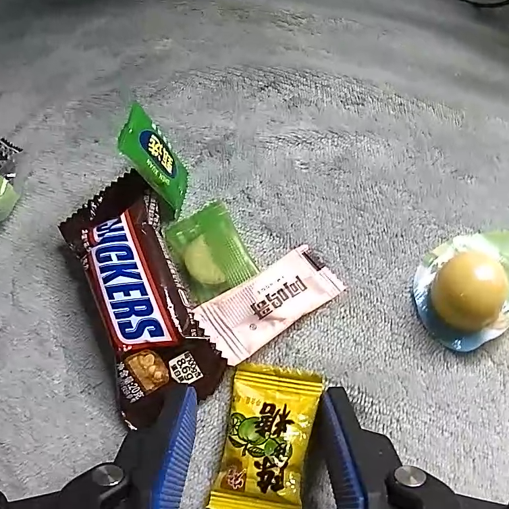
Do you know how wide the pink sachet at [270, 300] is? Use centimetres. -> Close to 2.0 cm.
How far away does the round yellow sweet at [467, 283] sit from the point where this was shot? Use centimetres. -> The round yellow sweet at [467, 283] sits about 11.9 cm away.
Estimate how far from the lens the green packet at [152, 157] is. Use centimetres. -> That's 13.5 cm.
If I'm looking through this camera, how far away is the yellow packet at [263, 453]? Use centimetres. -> Around 11.4 cm.
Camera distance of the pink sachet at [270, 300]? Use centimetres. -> 13.2 cm, roughly.
